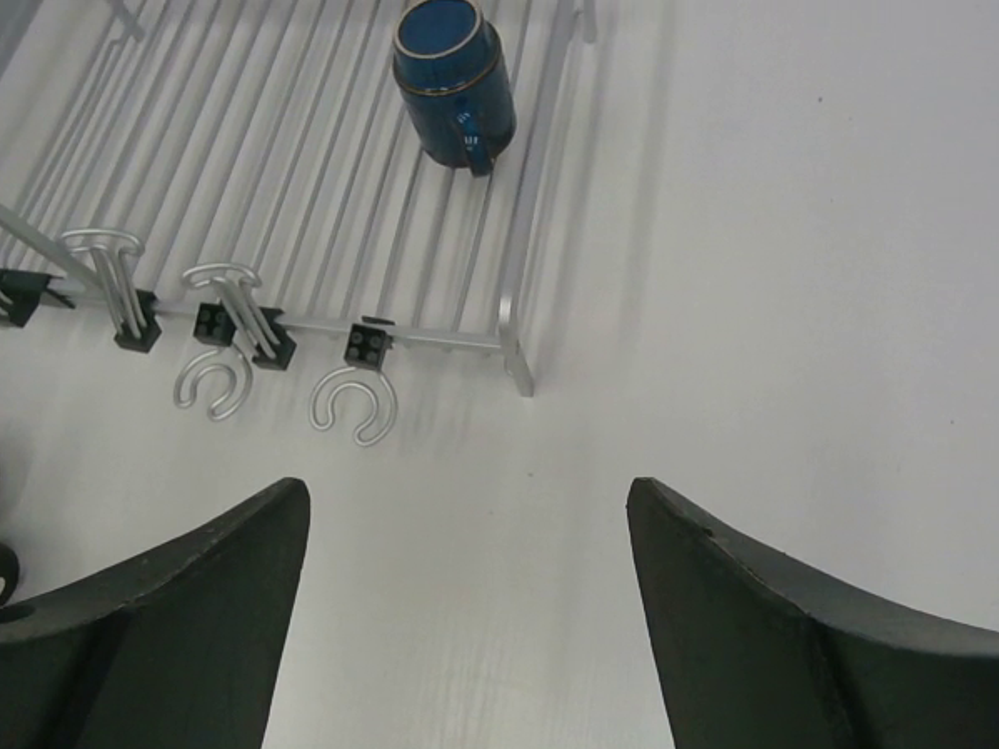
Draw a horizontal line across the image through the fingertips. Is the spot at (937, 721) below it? yes
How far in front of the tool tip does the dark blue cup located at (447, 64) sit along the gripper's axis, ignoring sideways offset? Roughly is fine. 29 centimeters
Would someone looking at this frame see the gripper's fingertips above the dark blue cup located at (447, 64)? no
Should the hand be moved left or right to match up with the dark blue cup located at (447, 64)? left
